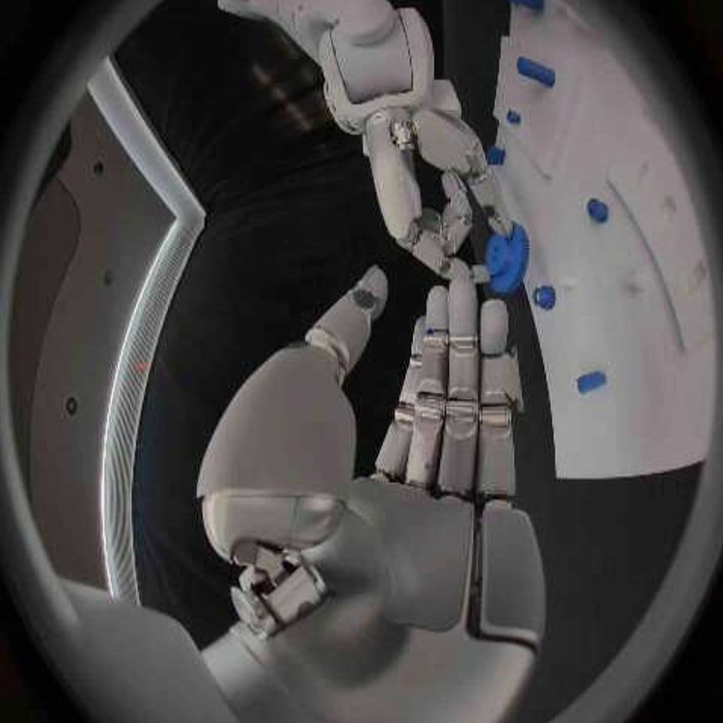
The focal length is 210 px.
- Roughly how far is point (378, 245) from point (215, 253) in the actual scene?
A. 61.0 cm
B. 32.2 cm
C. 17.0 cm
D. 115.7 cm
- D
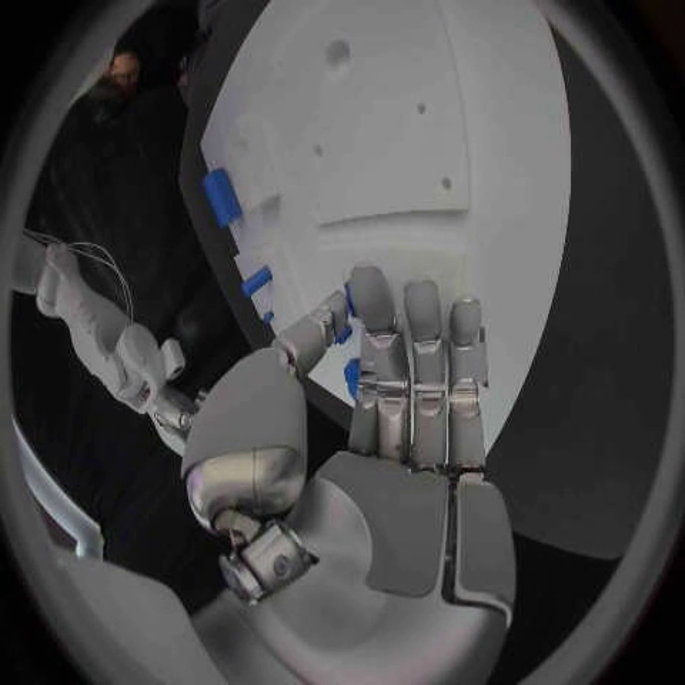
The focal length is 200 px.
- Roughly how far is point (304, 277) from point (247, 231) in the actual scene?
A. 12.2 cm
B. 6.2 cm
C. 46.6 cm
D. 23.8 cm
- A
